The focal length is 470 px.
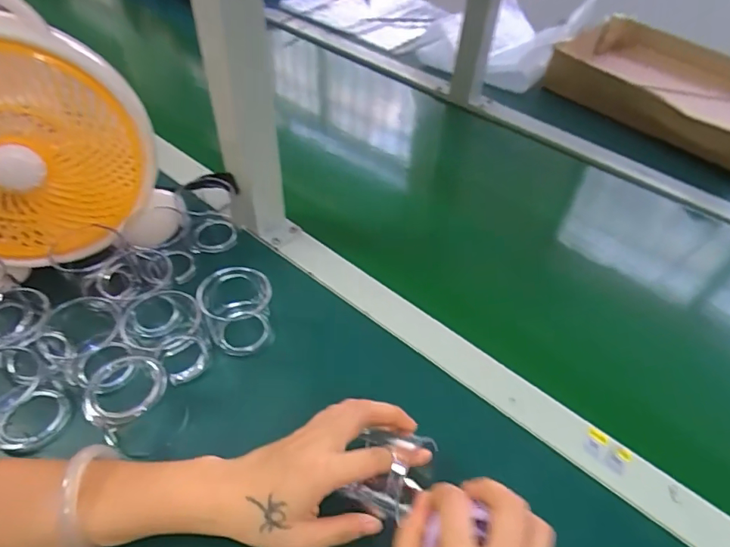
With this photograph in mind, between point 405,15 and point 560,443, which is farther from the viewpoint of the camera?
point 405,15

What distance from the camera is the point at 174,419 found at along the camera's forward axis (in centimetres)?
39.2

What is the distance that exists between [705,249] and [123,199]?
257.0 cm

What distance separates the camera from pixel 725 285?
2.258 meters

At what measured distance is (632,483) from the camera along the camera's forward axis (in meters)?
0.362

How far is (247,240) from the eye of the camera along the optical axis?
0.534m

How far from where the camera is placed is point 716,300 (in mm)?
2359

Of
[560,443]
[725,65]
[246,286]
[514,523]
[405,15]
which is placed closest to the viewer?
[514,523]

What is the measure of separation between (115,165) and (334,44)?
68.0 cm

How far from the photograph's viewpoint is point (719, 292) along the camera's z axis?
2307mm

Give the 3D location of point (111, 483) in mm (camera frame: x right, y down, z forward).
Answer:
(-164, 137, 315)

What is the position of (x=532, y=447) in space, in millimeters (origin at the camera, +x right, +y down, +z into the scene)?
(136, 141, 373)

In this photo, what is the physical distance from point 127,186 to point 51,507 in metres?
0.264

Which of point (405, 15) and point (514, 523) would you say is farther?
point (405, 15)

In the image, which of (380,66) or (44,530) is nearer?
(44,530)

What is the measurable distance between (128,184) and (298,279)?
17.8cm

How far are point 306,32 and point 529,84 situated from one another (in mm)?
506

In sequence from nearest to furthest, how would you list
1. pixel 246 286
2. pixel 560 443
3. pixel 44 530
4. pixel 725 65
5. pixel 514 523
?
pixel 514 523, pixel 44 530, pixel 560 443, pixel 246 286, pixel 725 65

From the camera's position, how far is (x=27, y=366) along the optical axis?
1.336ft

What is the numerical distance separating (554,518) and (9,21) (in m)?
0.535

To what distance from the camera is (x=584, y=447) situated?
0.380m

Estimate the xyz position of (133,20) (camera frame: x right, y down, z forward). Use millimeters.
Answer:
(-907, -999, 1906)

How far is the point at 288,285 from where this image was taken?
49.0 cm
